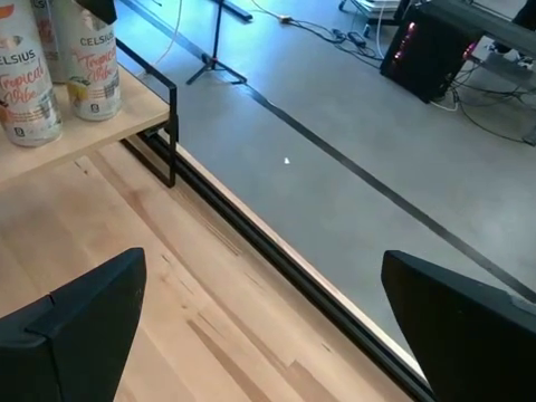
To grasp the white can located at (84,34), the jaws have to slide left.
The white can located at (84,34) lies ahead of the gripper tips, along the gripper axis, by 288 mm.
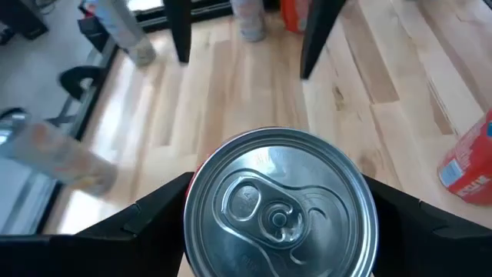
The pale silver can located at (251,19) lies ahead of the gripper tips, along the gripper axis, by 408 mm.
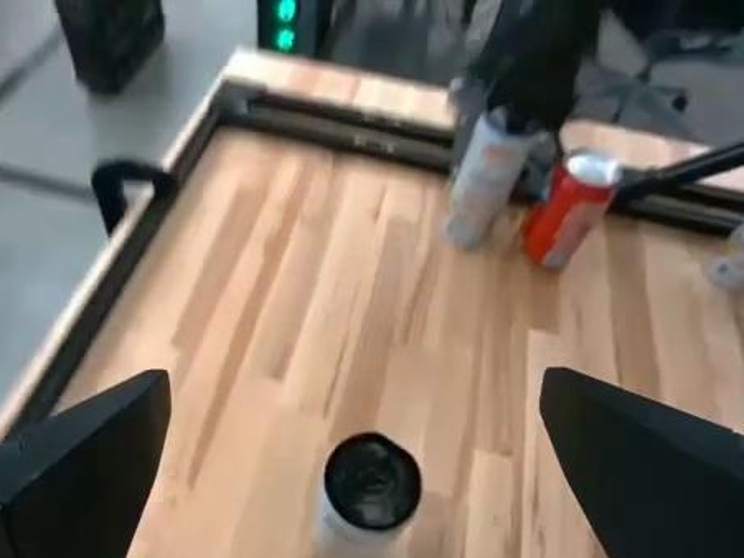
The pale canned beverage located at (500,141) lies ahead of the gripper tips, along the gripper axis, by 417 mm.
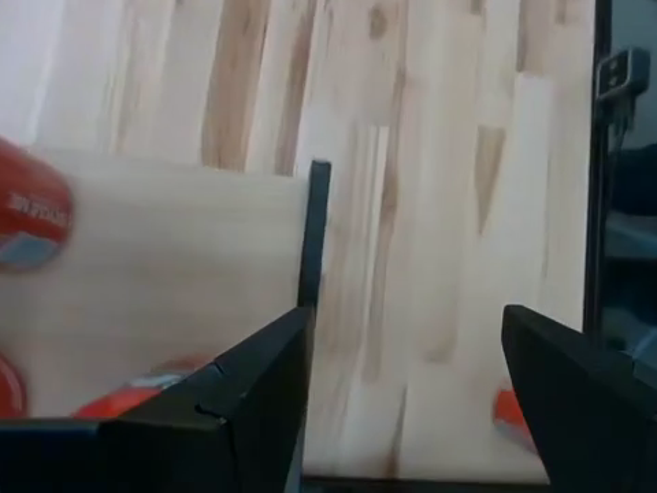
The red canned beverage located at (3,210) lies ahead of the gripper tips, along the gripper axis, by 78 mm.
